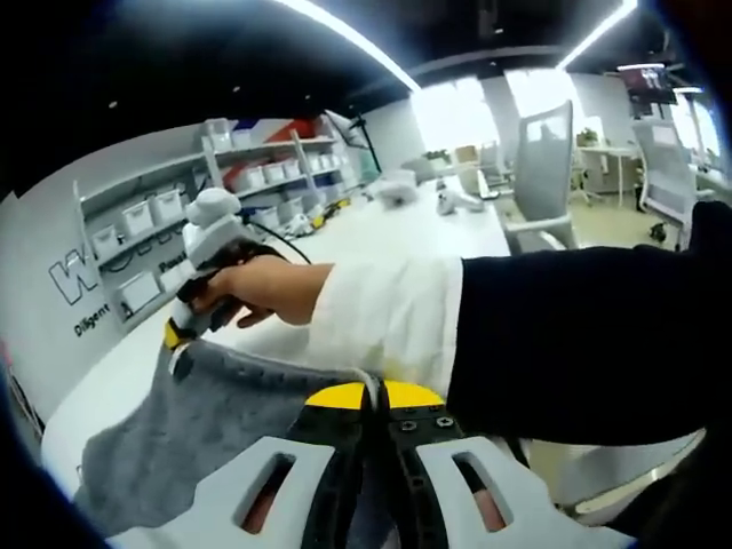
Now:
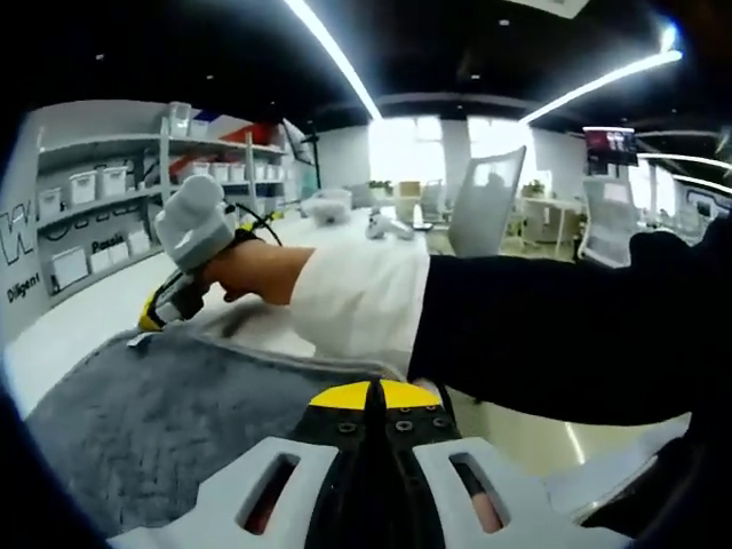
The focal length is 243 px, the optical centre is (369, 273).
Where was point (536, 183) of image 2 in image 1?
[588, 131]
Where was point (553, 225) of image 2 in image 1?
[612, 174]
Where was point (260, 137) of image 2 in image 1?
[305, 131]
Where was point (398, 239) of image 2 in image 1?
[470, 212]
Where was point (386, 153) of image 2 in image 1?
[434, 122]
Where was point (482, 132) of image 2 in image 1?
[521, 84]
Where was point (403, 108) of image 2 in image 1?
[438, 75]
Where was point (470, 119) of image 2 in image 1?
[507, 74]
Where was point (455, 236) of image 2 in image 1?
[521, 198]
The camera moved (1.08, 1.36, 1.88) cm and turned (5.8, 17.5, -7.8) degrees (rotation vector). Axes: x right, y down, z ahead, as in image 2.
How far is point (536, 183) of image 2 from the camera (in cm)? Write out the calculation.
Same point in image 1: (588, 131)
Lens distortion: too large to triangulate
Depth by eye ≈ 354.3 cm
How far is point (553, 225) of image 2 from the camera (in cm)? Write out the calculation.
Same point in image 1: (612, 174)
Lens distortion: too large to triangulate
Depth by eye ≈ 377.4 cm
